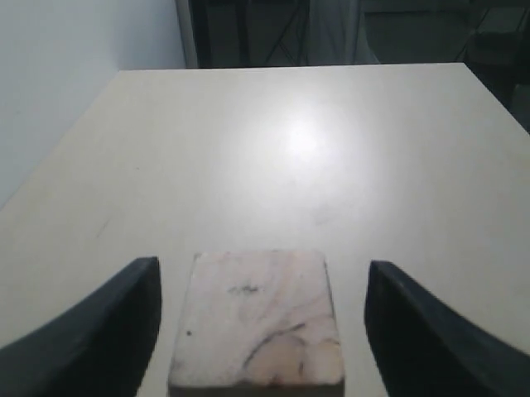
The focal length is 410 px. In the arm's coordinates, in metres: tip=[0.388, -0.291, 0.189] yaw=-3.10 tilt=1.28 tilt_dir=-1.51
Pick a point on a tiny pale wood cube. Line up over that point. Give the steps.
Tiny pale wood cube: pixel (258, 331)
Going straight down, the gripper lands at: (268, 288)
Gap right in the picture: about -0.002 m
Gap up in the picture: about -0.020 m
Picture right, in the arm's axes = (cos(yaw), sin(yaw)) = (cos(-3.10), sin(-3.10)) = (-0.999, -0.042)
Picture up, in the arm's axes = (-sin(yaw), cos(yaw)) = (0.042, -0.999)
Move = gap right * picture right + gap up * picture up = -0.002 * (-0.999, -0.042) + (-0.020) * (0.042, -0.999) = (0.001, 0.020) m
New position = tip + move = (0.388, -0.291) + (0.001, 0.020) = (0.389, -0.271) m
Length of the move = sqrt(0.001^2 + 0.020^2) = 0.02002 m
Lined up to begin with (within 0.02 m)? 0.02002 >= 0.02, so no
